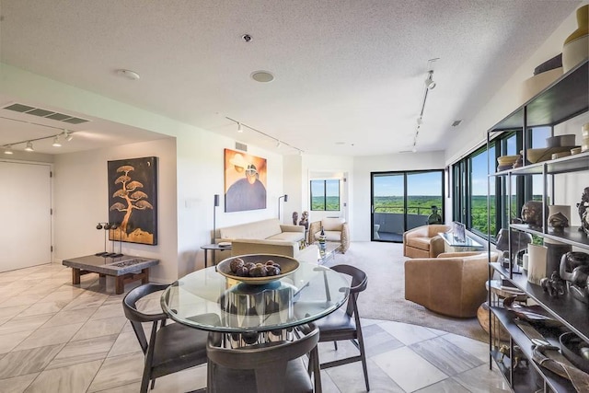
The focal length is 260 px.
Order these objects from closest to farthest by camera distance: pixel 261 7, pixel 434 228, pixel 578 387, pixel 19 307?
1. pixel 578 387
2. pixel 261 7
3. pixel 19 307
4. pixel 434 228

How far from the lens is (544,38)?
1911 millimetres

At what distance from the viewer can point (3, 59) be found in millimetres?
2184

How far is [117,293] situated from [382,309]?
141 inches

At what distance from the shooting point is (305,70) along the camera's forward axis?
240 cm

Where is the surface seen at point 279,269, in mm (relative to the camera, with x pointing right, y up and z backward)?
(-109, -522, -1883)

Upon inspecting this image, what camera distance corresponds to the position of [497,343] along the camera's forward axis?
222cm

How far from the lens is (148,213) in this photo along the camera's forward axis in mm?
4148

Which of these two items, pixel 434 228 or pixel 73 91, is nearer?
pixel 73 91

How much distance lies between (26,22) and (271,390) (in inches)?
104

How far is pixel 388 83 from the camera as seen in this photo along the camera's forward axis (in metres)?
2.68

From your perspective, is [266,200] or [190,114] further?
[266,200]

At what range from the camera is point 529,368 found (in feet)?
5.84

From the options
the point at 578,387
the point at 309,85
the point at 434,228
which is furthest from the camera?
the point at 434,228

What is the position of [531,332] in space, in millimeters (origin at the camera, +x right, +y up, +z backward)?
(1485, -854, -1645)

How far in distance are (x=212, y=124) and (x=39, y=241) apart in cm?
453

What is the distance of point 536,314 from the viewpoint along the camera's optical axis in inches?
67.3

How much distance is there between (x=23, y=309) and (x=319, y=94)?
4444mm

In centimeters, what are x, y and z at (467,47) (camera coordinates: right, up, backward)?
(135, 116, -204)

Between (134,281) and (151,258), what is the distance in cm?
40

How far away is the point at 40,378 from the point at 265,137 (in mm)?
4281

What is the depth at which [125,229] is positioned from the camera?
4359 millimetres

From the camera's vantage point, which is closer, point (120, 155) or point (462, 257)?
point (462, 257)
